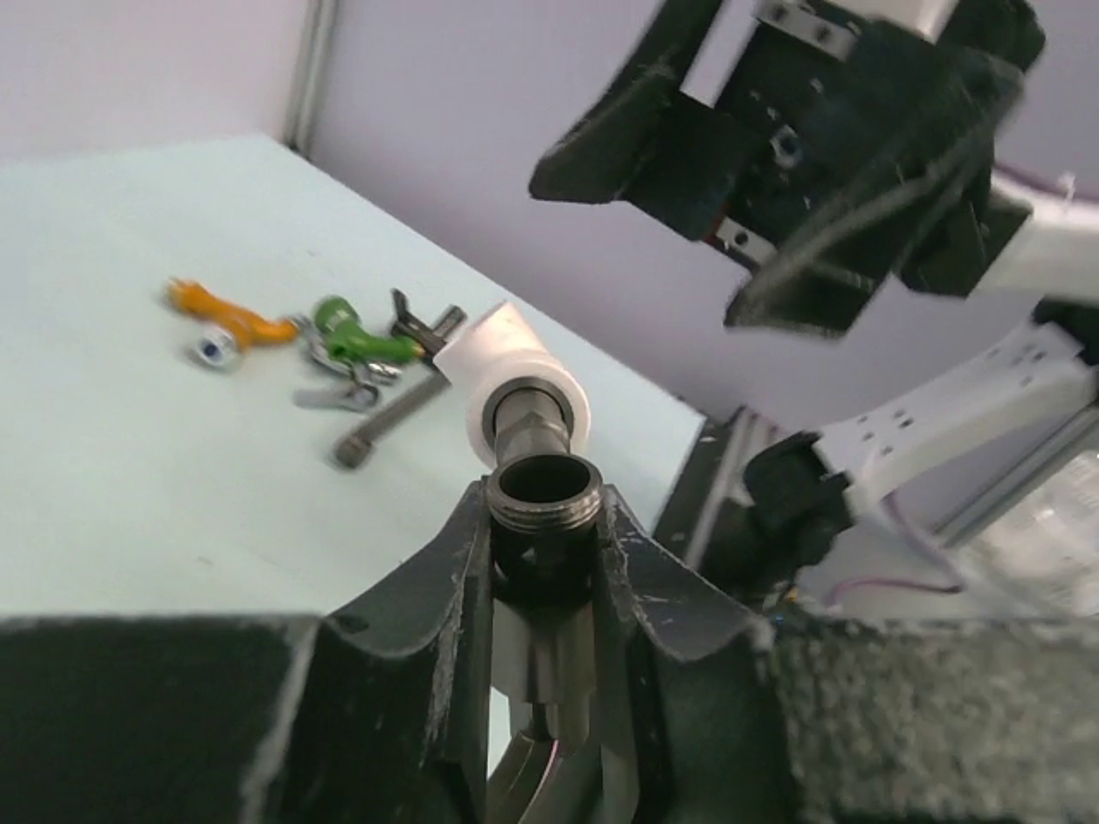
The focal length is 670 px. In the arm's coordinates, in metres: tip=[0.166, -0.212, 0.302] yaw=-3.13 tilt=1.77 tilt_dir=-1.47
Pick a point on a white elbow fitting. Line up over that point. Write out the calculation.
White elbow fitting: at (512, 361)
Spot straight below the gripper: (547, 496)
Offset right in the image ≈ -0.013 m
Offset up in the image ≈ 0.040 m
Image right, in the arm's axes = (cos(yaw), sin(yaw)) = (cos(-3.13), sin(-3.13)) = (-1.000, -0.012)
Image up, in the arm's axes = (-sin(yaw), cos(yaw)) = (0.012, -1.000)
Move = offset right × image right + offset up × image up = -0.013 × (-1.000, -0.012) + 0.040 × (0.012, -1.000) = (0.013, -0.040) m
New position = tip + move = (0.166, -0.212) + (0.013, -0.040) = (0.179, -0.252) m
Distance to move = √(0.013² + (-0.040)²) = 0.042 m
Already lined up (within 0.02 m)? 0.042 ≥ 0.02, so no
